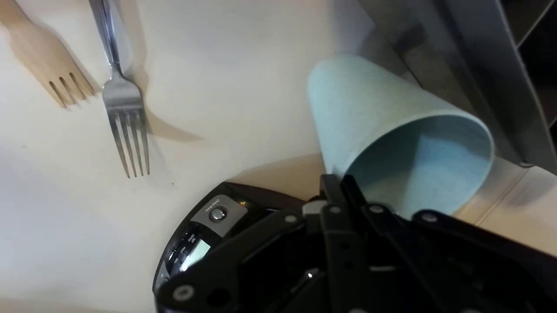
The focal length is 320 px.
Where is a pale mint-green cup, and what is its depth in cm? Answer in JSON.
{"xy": [401, 140], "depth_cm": 23.5}
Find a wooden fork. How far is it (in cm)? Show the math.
Pixel: (37, 47)
Edge pixels: (25, 66), (57, 37)
Size in the image = √((57 - 25)² + (66 - 37)²) = 43 px
Real size ≈ 2.8 cm
Distance from the camera = focal length × real size / size in the image = 320 × 2.8 / 43 = 20.8 cm
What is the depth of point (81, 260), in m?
0.288
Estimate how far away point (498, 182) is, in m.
0.441
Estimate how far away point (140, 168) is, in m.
0.268
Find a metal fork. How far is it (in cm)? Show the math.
Pixel: (122, 100)
Edge pixels: (102, 91), (133, 83)
Size in the image = √((133 - 102)² + (91 - 83)²) = 32 px
Real size ≈ 2.2 cm
Distance from the camera = focal length × real size / size in the image = 320 × 2.2 / 32 = 22.0 cm
